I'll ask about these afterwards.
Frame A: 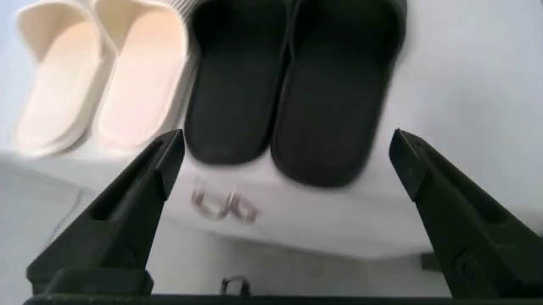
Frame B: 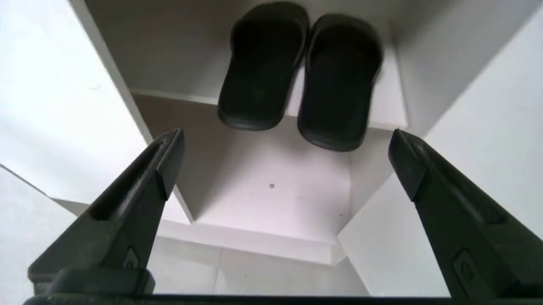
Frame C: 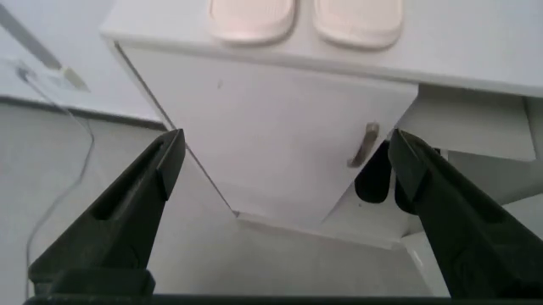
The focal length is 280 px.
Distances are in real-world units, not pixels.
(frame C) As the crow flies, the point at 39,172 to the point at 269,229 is 946 mm.
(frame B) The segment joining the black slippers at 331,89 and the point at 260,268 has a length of 406 mm.
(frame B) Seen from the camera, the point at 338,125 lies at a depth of 279 mm.
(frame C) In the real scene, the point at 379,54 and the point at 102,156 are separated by 1156 mm, point to point.
